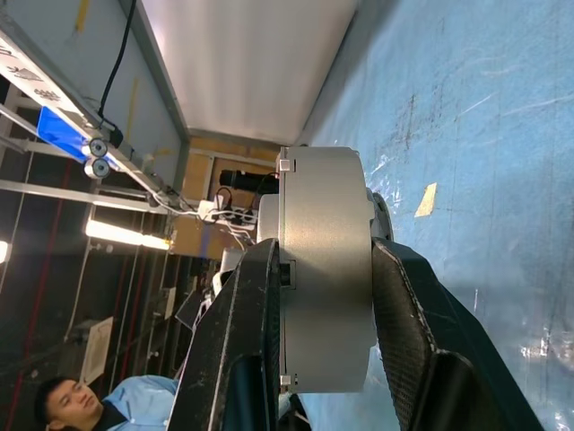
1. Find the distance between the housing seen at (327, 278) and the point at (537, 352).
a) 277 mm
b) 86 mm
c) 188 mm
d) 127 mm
d
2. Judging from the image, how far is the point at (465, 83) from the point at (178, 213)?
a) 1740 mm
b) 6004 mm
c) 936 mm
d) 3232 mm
c
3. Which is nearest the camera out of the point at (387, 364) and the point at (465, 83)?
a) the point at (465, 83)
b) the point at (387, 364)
b
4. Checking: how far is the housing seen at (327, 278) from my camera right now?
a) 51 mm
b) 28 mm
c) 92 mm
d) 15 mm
c
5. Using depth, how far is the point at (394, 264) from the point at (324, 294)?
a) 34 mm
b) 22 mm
b
